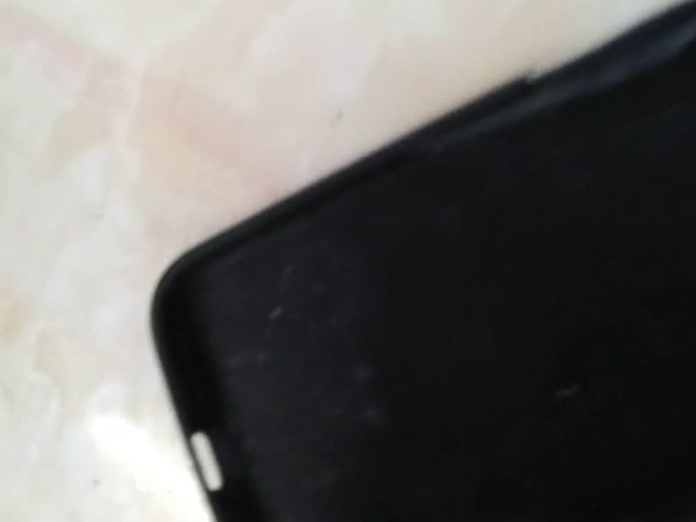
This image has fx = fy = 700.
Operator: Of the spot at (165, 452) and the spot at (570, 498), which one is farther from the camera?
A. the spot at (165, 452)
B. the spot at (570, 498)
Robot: A
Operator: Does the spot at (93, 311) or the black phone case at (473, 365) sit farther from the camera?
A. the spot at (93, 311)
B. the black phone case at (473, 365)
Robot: A
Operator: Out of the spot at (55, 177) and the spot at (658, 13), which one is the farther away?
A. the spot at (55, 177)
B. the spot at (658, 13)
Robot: A
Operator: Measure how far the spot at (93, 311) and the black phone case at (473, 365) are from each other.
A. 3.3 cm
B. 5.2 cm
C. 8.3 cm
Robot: C
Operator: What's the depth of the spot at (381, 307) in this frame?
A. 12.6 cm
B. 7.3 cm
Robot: A
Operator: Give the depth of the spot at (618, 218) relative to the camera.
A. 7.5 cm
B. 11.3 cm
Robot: B
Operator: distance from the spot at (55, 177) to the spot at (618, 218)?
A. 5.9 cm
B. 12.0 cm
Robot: B
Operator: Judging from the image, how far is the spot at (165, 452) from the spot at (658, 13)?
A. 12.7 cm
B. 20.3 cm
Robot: A
